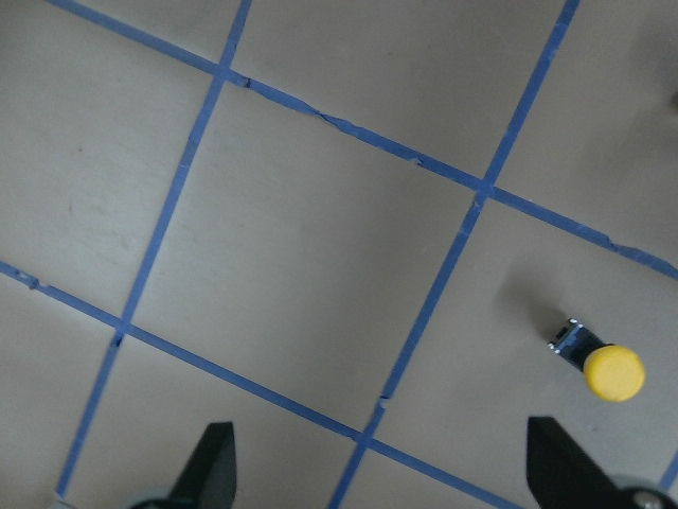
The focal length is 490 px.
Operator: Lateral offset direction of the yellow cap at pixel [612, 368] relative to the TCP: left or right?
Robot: right
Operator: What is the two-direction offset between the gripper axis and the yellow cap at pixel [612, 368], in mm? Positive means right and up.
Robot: (168, -35)
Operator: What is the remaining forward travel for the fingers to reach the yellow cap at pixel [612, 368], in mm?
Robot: 166
